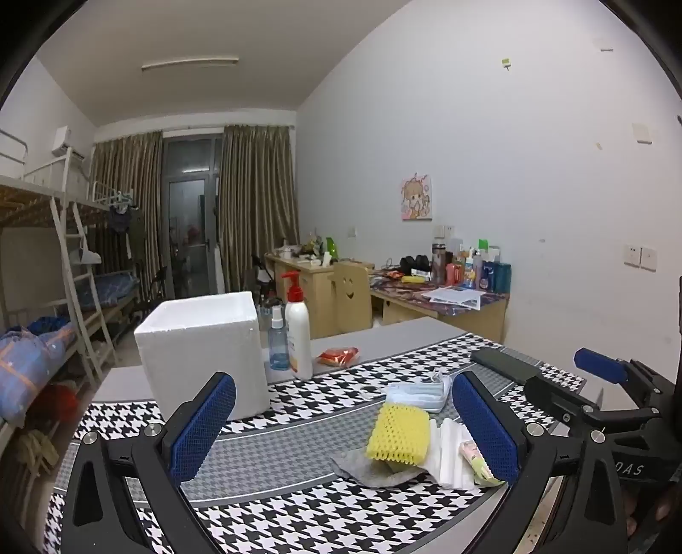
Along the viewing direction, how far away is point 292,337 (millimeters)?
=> 450 millimeters
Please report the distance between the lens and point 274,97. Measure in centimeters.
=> 290.3 centimeters
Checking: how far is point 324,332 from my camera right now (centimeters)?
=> 205.8 centimeters
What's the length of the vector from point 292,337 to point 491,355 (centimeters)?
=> 41.8 centimeters
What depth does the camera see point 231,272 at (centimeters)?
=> 348.4 centimeters
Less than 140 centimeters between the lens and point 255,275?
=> no
